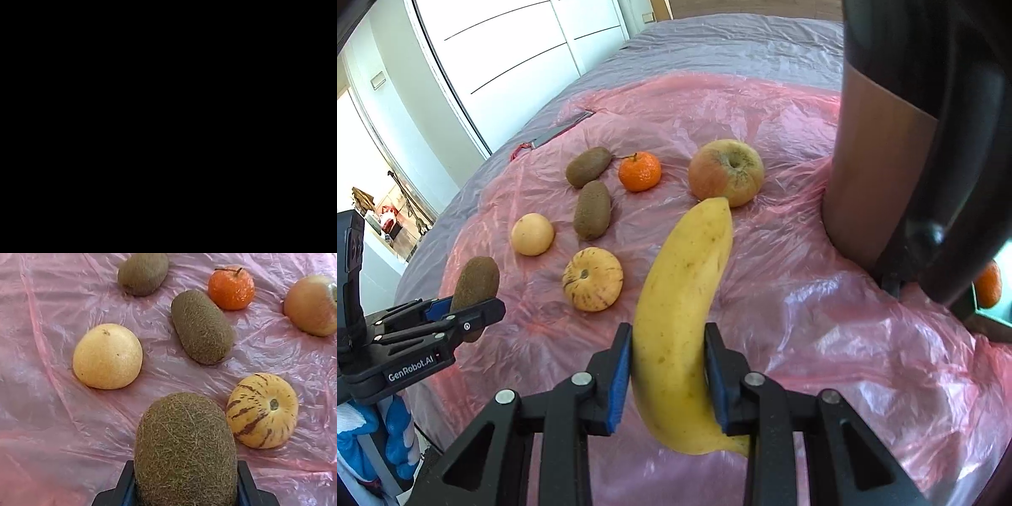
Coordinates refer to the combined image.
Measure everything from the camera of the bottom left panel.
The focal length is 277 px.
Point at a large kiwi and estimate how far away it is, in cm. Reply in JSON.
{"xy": [186, 480], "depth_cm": 9.0}
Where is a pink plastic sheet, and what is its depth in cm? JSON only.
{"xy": [0, 372], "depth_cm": 18.6}
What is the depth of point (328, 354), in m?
0.251
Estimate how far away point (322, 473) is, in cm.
17.8
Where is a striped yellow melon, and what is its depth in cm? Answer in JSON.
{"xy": [262, 411], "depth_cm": 17.9}
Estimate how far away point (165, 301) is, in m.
0.259
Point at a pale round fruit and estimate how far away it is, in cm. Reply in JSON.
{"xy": [107, 363], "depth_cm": 18.6}
